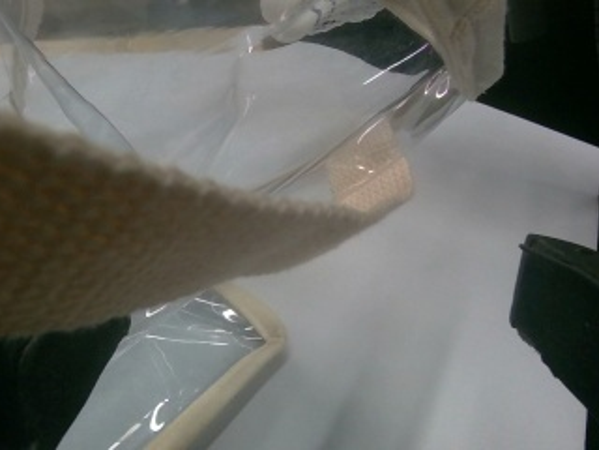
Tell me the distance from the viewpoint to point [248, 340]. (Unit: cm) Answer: 17.4
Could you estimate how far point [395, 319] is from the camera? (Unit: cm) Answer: 21.4
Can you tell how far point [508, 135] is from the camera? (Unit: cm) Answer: 49.9
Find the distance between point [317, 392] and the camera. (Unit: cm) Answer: 17.0
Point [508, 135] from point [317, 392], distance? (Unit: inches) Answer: 17.5
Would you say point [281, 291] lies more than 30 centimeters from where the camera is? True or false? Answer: false
